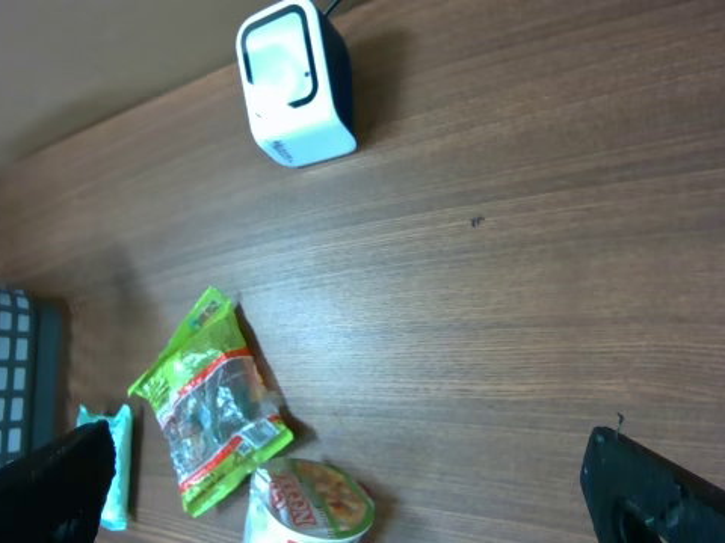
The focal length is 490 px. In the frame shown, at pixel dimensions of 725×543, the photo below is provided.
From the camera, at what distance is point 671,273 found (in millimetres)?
323

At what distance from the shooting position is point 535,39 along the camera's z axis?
0.395m

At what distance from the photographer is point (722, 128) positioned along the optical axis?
324 millimetres

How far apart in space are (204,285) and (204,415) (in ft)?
0.472

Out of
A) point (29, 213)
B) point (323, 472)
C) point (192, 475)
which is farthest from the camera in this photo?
point (29, 213)

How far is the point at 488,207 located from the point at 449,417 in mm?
166

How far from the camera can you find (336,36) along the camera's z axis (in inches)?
17.35

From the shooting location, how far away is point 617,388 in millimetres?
327

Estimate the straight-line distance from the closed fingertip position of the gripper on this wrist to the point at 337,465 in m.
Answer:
0.344

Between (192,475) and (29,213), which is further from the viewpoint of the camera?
(29,213)

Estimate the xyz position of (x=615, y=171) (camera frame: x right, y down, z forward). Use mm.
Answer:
(179, -71, 351)

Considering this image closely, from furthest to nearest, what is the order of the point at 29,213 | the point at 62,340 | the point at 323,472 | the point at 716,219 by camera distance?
the point at 29,213
the point at 62,340
the point at 323,472
the point at 716,219

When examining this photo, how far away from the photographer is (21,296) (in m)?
0.606

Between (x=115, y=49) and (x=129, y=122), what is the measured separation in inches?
4.82

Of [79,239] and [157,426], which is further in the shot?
[79,239]

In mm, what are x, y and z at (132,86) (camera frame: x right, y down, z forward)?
(-295, -237, 615)

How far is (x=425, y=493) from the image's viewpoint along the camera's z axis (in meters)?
0.374

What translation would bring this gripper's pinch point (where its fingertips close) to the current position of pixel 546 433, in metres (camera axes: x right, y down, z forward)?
(0.130, 0.078, 0.247)

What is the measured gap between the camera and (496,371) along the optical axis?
1.197 feet

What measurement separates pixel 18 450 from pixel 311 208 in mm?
458

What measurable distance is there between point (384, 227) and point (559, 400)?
0.642ft

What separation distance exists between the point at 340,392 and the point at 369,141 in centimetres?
23.0

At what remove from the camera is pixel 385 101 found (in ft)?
1.490

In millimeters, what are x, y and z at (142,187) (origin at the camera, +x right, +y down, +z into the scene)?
(-279, -106, 611)

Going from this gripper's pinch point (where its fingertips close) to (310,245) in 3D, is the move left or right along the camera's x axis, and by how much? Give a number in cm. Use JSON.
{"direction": "left", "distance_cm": 4.7}

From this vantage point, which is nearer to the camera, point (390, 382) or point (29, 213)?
point (390, 382)

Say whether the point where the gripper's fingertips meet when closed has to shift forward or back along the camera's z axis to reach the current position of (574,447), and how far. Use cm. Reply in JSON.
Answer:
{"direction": "forward", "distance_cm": 23.7}
